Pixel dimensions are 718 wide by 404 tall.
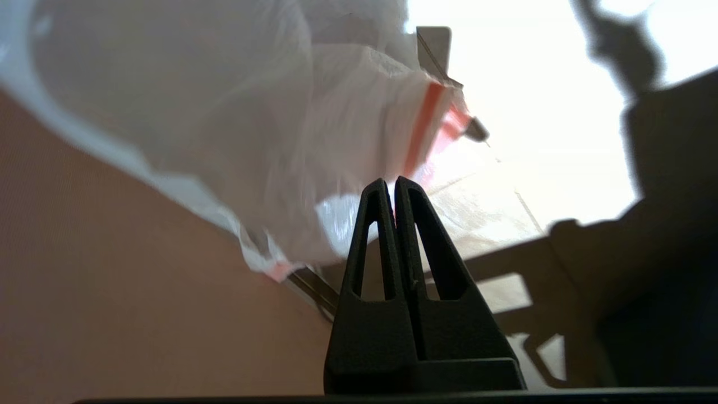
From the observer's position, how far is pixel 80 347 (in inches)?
11.20

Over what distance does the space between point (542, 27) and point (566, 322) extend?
1.267ft

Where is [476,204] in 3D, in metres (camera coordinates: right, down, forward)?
(0.141, -0.005, 0.430)

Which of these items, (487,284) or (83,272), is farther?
(487,284)

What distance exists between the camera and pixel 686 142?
1.089ft

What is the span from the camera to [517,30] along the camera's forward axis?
317mm

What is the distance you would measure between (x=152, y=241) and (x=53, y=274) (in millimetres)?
86

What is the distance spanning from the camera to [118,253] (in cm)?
33.7

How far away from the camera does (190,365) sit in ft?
1.123

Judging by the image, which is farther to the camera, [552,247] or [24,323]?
[552,247]

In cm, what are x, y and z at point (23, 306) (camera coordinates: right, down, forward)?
(-24.5, 7.2, 27.1)

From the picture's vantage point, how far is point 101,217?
1.114 feet

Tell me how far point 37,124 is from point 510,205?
483 millimetres

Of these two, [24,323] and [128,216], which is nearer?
[24,323]

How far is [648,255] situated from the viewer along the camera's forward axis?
0.407m

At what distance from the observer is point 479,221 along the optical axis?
1.453ft

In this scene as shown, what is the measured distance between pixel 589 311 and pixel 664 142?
0.241 meters

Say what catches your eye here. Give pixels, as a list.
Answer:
- new bag (252, 139)
